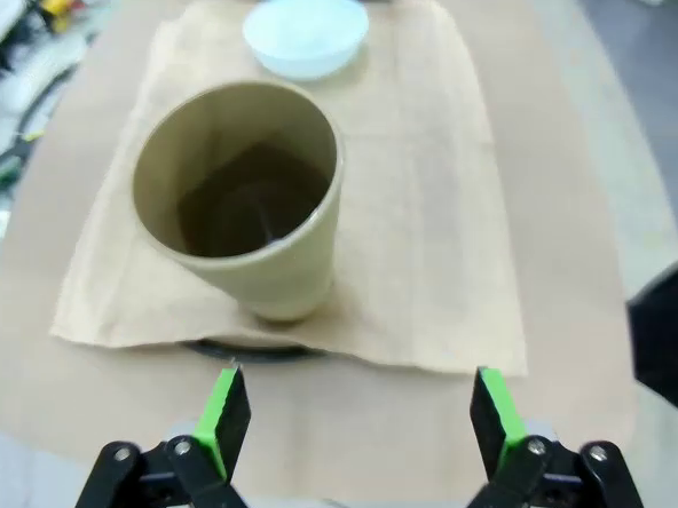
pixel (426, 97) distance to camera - 35.7 cm.
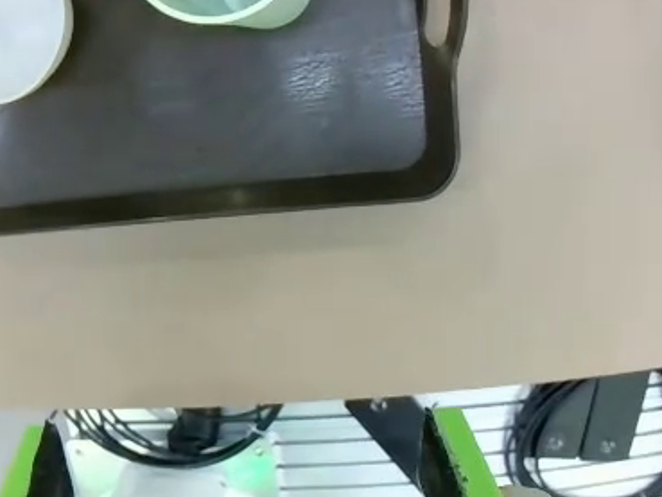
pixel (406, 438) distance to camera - 65.1 cm.
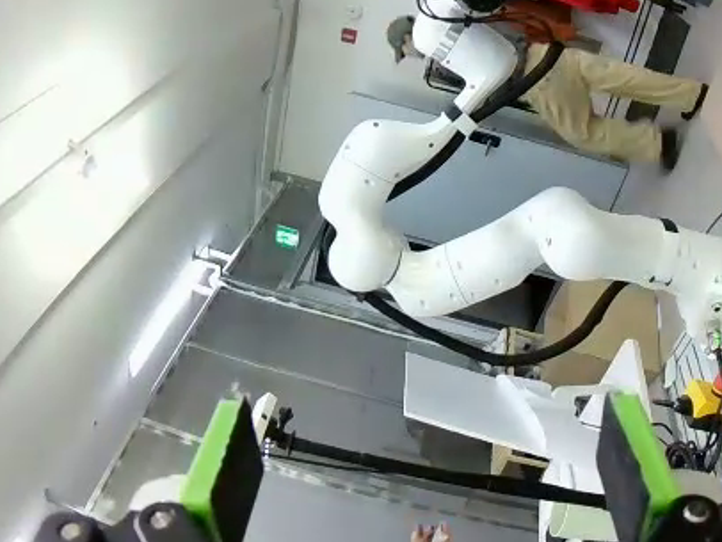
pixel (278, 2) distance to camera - 439.0 cm.
